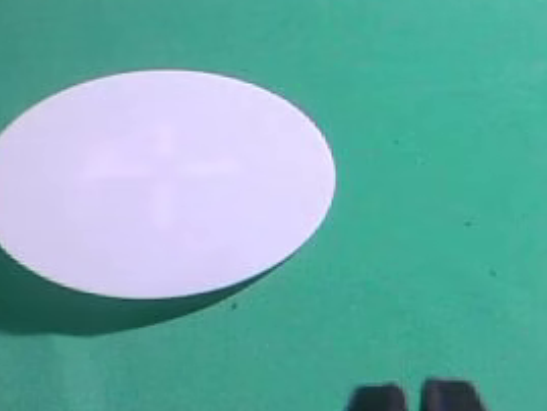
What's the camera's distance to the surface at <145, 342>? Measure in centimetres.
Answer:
30.2 centimeters
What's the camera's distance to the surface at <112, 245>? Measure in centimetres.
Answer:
32.4 centimeters
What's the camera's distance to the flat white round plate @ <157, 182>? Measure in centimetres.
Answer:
34.6 centimeters
